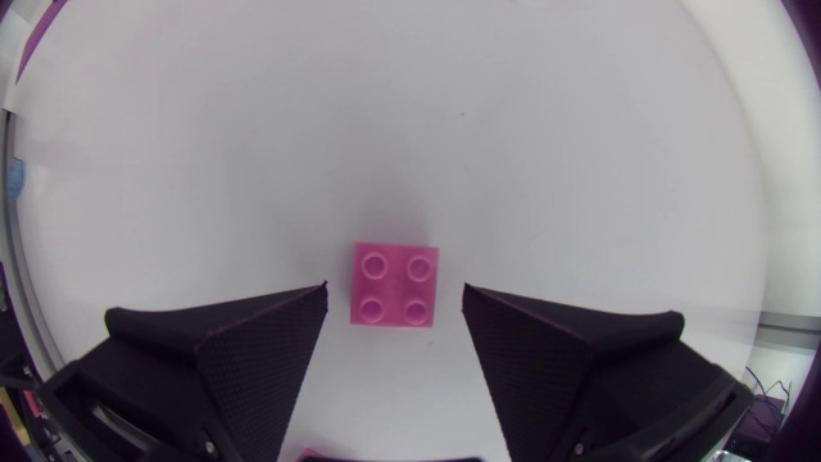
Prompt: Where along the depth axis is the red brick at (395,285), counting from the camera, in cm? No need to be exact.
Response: Roughly 10 centimeters from the viewpoint.

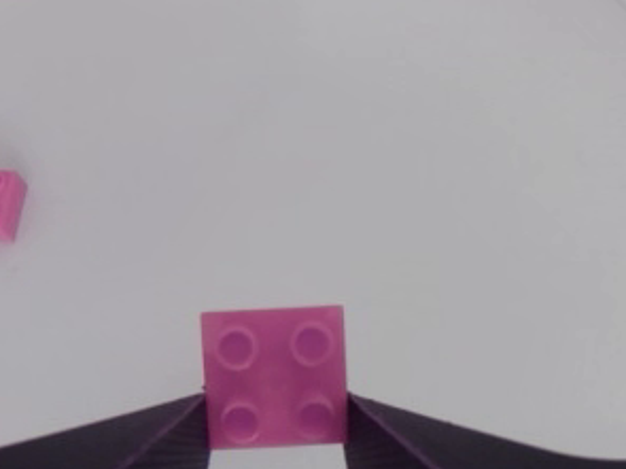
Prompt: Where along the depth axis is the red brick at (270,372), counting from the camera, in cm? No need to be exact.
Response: Roughly 10 centimeters from the viewpoint.

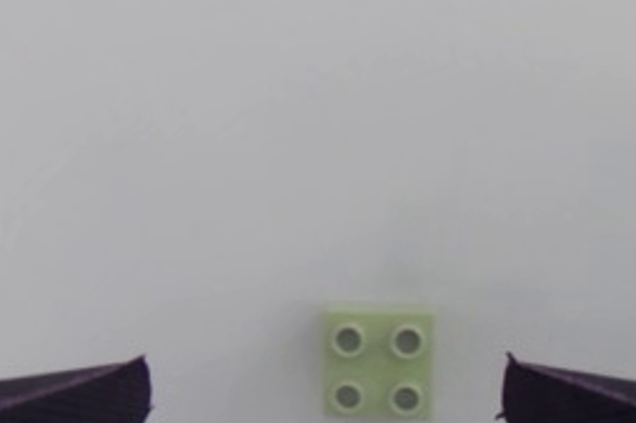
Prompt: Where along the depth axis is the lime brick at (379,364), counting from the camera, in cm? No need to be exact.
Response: Roughly 15 centimeters from the viewpoint.

